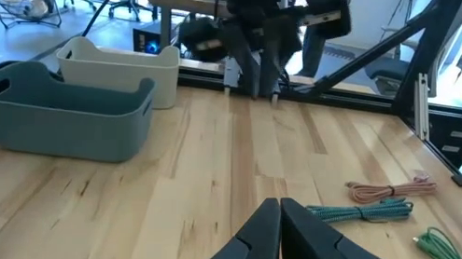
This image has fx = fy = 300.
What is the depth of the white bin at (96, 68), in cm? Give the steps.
True size ≈ 18.1 cm
Opposite edges: (60, 67), (176, 79)
Size in pixels = √((176 - 60)² + (79 - 67)²) = 117 px
Depth = focal length · true size / size in pixels = 300 · 18.1 / 117 = 46.4 cm
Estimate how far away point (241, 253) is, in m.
0.066
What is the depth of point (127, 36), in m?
3.320
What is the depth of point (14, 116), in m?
0.356
